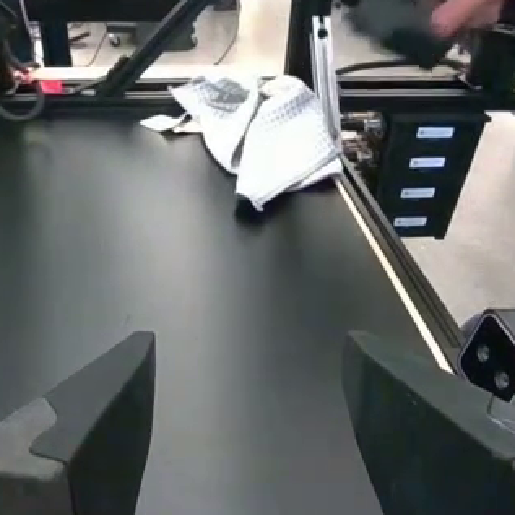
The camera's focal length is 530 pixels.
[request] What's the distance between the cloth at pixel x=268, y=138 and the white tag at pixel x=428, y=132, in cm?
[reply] roughly 27.0 cm
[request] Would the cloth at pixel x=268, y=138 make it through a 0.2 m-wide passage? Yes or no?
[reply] yes
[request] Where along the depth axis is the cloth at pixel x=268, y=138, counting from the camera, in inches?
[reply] roughly 19.3 in
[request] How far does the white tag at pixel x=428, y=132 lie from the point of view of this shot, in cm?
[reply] roughly 64.5 cm
